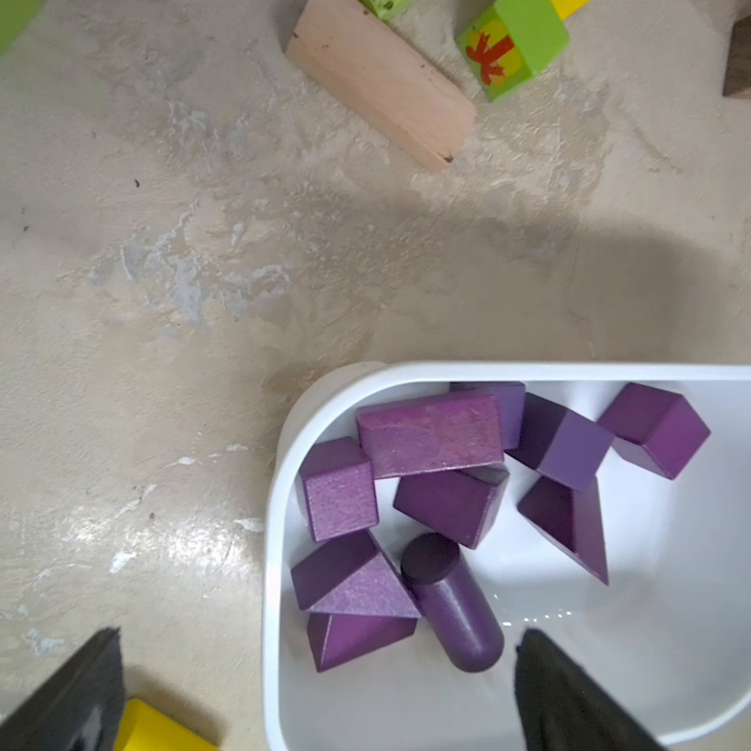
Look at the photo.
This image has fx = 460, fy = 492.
- Which is closer to the end-of-arm tool, the purple cylinder at (437, 574) or the white storage bin at (391, 728)? Reply in plain English.
- Looks like the purple cylinder.
- Need the left-right offset of the purple cube at (660, 431) wrt the fingertips. No need to be exact. Reply in plain English.
- For the purple cube at (660, 431): 157 millimetres to the right.
- How far away along the pointing direction is the purple cube at (660, 431) from the gripper fingertips? No need to be exact. Reply in plain English.
- Close to 118 millimetres.
